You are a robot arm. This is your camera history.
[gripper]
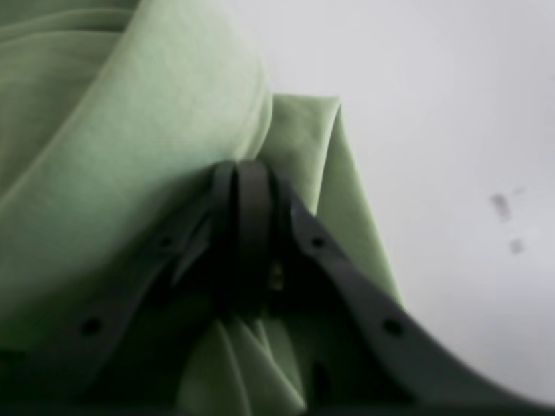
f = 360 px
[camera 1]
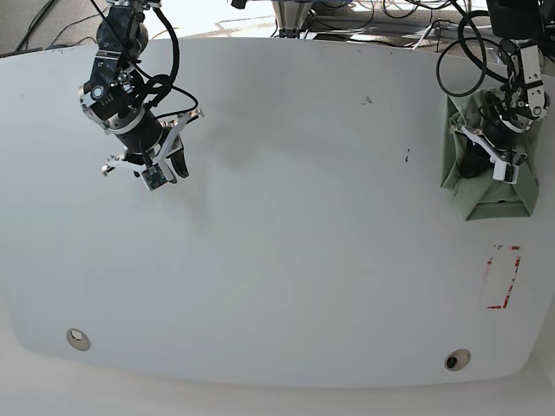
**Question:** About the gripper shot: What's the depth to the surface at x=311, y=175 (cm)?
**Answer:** 12.0 cm

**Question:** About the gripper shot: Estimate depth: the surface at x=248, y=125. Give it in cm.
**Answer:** 11.9 cm

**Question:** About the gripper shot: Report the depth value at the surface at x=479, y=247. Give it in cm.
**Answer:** 13.0 cm

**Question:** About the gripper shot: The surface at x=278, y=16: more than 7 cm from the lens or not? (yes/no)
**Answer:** Yes

